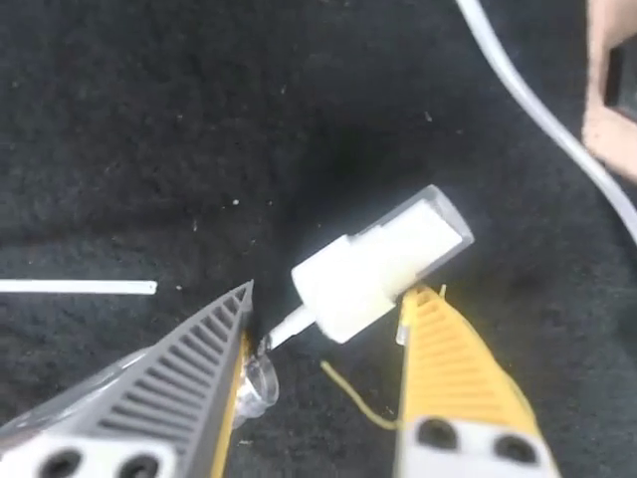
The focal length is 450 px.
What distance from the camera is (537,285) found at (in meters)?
0.122

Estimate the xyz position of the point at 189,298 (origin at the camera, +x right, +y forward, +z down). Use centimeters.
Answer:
(-3.8, 14.5, 2.1)

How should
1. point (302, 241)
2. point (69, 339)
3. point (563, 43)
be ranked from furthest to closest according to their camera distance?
1. point (69, 339)
2. point (302, 241)
3. point (563, 43)

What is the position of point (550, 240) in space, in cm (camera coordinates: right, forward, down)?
(6.3, 11.9, 0.2)

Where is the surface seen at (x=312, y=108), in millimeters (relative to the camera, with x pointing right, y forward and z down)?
(1, 125, -35)

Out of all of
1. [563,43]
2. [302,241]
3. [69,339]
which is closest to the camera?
[563,43]

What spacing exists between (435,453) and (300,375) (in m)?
0.073

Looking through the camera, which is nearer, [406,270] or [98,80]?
[406,270]

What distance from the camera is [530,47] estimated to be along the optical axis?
0.111 meters

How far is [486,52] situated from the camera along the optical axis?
0.113 meters

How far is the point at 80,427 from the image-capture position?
0.076m

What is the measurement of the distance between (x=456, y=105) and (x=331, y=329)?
2.59 inches

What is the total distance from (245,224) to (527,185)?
0.078 m

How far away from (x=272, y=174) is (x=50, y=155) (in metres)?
0.074

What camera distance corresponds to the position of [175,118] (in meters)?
0.134

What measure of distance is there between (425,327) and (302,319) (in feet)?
0.108

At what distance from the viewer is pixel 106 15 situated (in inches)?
5.20

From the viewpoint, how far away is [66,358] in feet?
0.528

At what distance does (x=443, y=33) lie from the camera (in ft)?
0.374

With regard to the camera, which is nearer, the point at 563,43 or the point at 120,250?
the point at 563,43

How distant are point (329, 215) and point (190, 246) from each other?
45 millimetres

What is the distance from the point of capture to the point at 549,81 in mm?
111

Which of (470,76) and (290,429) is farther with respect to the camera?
(290,429)
